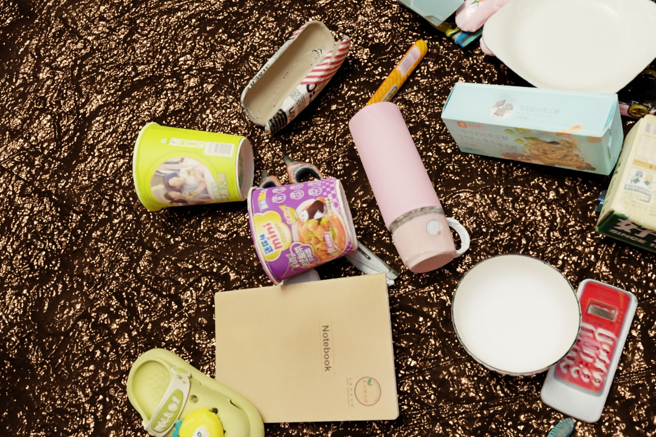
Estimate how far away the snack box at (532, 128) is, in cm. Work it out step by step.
Opposite edges: (443, 120), (622, 135)
Actual size across the view ≈ 19.2 cm
Size in pixels = √((622 − 443)² + (135 − 120)²) = 180 px
Focal length ≈ 560 px
Depth = focal length × actual size / size in pixels = 560 × 19.2 / 180 = 59.7 cm
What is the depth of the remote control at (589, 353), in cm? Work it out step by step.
Opposite edges: (613, 286), (566, 415)
Actual size across the view ≈ 13.4 cm
Size in pixels = √((613 − 566)² + (415 − 286)²) = 137 px
Depth = focal length × actual size / size in pixels = 560 × 13.4 / 137 = 54.8 cm
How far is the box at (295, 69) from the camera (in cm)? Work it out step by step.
Opposite edges: (332, 34), (251, 121)
Actual size across the view ≈ 15.5 cm
Size in pixels = √((332 − 251)² + (121 − 34)²) = 119 px
Depth = focal length × actual size / size in pixels = 560 × 15.5 / 119 = 72.9 cm
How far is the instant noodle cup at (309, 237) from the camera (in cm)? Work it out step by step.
Opposite edges: (252, 239), (350, 214)
Actual size across the view ≈ 11.1 cm
Size in pixels = √((350 − 252)² + (239 − 214)²) = 101 px
Depth = focal length × actual size / size in pixels = 560 × 11.1 / 101 = 61.5 cm
